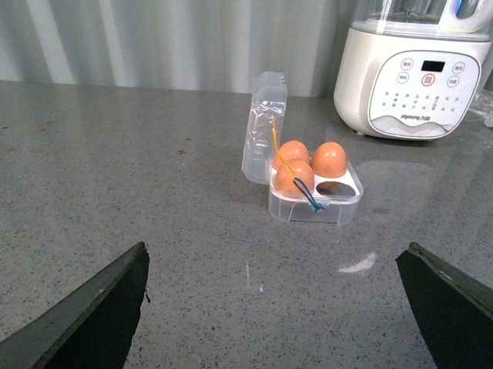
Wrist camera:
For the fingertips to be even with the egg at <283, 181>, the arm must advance 20.0 centimetres.
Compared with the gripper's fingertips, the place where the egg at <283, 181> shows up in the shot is higher.
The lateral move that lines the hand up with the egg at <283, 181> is 2.9 centimetres right.
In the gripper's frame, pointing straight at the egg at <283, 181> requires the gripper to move down.
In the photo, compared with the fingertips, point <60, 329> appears lower.
